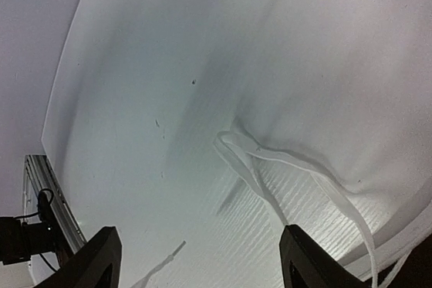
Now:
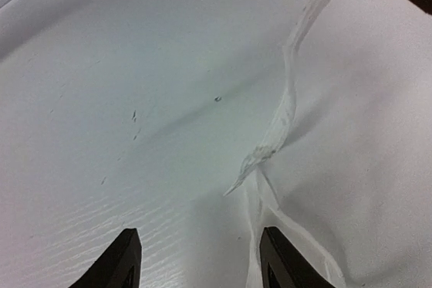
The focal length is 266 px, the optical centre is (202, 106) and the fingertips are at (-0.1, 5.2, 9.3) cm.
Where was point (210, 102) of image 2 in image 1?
[192, 87]
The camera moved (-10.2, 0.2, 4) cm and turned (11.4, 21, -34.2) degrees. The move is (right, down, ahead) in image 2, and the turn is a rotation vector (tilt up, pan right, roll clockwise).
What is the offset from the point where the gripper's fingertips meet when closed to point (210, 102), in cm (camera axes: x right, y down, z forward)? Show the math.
In image 1: (192, 87)
Lens distortion: small
Corrected for the turn = (192, 87) rotated by (-11.4, -21, 34.2) degrees = (92, 105)
Parallax in x = 92 - 210 = -118 px
Pixels from centre = 92 - 202 = -110 px
Depth = (focal length × move right - pixels from centre × move ahead) / parallax = (266 × (-10.2) - (-110) × 4) / (-118) = (-2713.2 - (-440)) / (-118) = -2273.2 / (-118) = 19.3 cm
Right of the camera = (x - centre x) × depth / focal length = (210 - 202) × 19.3 / 266 = 0.6 cm
Down from the camera = (y - centre y) × depth / focal length = (102 - 106) × 19.3 / 266 = -0.3 cm
Offset = (right, down, depth) - fingertips = (0.6, -0.3, 19.3) - (-0.1, 5.2, 9.3) = (0.7, -5.5, 10.0) cm
Between the fingers? no
